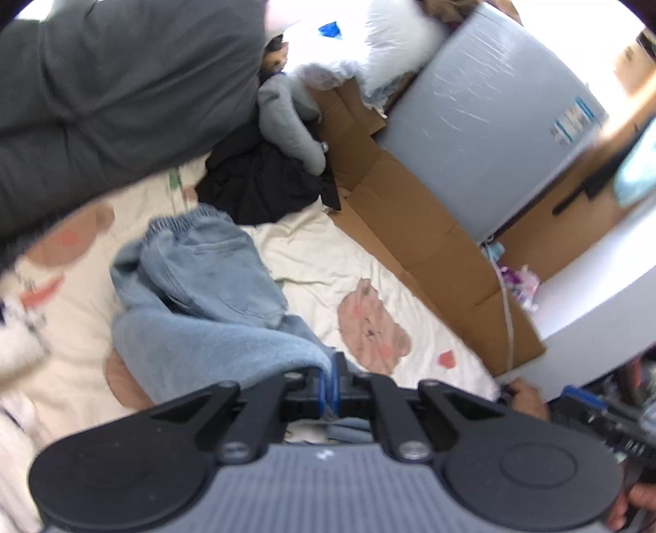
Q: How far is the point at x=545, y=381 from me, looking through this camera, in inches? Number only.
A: 28.7
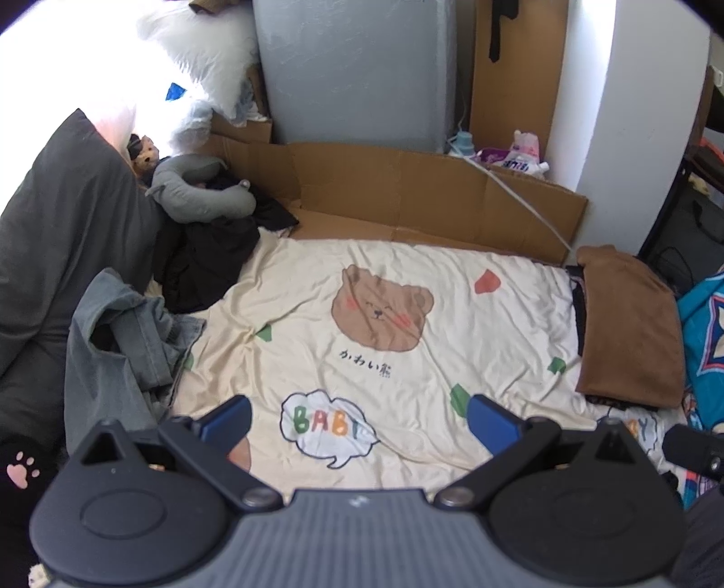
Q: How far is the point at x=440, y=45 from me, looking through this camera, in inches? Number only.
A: 20.8
